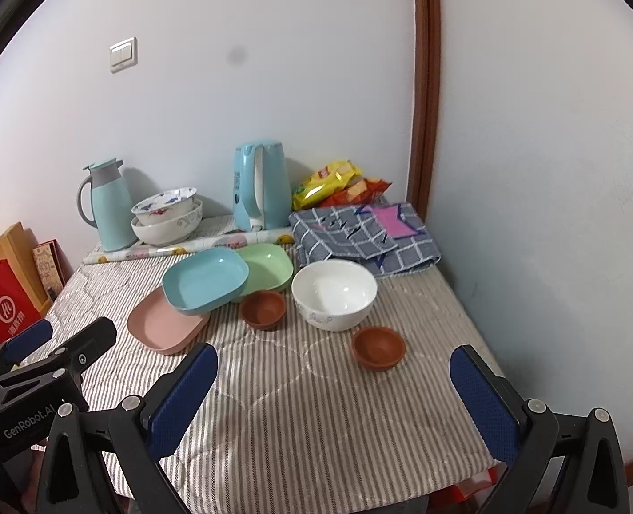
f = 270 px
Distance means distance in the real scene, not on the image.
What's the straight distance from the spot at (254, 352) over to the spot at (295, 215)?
30 centimeters
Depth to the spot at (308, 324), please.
41 centimeters
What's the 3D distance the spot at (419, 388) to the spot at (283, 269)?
31 centimeters
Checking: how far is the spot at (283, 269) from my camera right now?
50 centimeters
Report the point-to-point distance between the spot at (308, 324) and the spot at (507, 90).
55 centimeters
